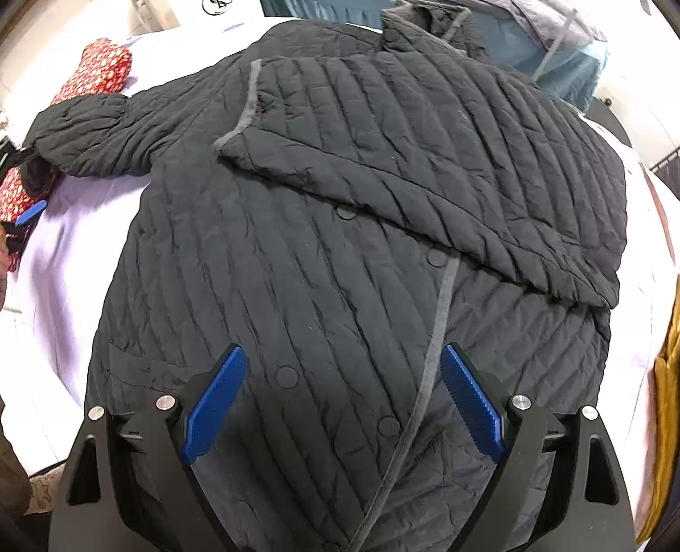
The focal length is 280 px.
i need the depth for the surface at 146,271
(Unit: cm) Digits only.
19.7
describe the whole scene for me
A dark quilted garment is spread over a pale surface, with part of it folded across the top. Two black gripper fingers reach in from the bottom, and another gripper is partly visible at the left edge. Other fabrics show around the edges, including red on the left and mustard yellow on the right.
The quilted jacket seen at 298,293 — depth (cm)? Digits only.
19.2
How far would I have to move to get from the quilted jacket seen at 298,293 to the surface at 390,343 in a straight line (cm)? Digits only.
7.3
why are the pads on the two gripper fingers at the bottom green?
They're blue, not green.
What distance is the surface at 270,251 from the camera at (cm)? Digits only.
20.0
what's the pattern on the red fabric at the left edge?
It has small, pale speckles scattered over the red.
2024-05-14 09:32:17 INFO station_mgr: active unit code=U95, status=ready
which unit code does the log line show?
U95
